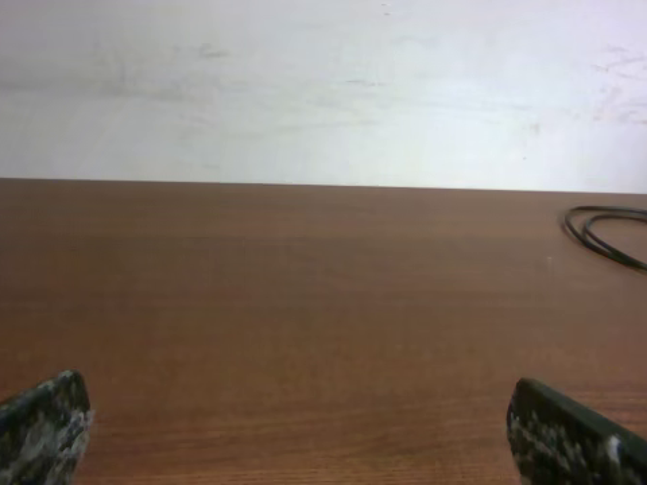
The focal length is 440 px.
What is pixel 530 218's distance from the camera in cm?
59.9

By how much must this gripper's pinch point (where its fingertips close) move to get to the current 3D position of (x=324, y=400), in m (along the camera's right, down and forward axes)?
(0.005, 0.077, 0.212)

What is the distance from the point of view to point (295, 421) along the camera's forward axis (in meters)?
0.290

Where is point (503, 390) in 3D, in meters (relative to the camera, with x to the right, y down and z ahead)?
(0.135, 0.111, 0.332)

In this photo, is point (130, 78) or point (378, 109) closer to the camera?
point (130, 78)

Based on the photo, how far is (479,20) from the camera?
1.830 feet

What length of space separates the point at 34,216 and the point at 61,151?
0.118m

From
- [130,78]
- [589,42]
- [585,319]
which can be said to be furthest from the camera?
[589,42]

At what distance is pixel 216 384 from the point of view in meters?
0.309

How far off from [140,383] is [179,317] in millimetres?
73

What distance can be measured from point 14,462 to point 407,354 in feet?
1.029

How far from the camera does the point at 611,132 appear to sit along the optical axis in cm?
66.0

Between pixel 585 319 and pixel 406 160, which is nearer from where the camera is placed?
pixel 585 319

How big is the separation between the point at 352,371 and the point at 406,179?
15.18 inches

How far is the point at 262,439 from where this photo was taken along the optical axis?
0.902 feet

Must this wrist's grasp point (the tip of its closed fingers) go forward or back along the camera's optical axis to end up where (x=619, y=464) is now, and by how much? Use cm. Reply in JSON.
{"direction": "back", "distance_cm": 2.8}

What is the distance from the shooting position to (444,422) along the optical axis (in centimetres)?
30.1

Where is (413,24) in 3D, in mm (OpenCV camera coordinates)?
(111, -272, 549)

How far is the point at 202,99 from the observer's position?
55.8 centimetres

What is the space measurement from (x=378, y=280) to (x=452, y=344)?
0.330 feet

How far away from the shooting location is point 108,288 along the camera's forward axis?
1.281ft

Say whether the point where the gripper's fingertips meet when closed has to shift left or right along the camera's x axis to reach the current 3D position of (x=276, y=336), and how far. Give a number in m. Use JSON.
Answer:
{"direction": "left", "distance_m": 0.034}

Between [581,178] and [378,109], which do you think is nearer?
[378,109]

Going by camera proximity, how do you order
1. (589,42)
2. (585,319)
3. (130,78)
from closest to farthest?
(585,319), (130,78), (589,42)

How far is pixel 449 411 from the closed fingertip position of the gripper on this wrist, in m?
0.248

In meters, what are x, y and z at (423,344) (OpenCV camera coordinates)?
(0.083, 0.085, 0.367)

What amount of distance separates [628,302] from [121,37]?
63.0 centimetres
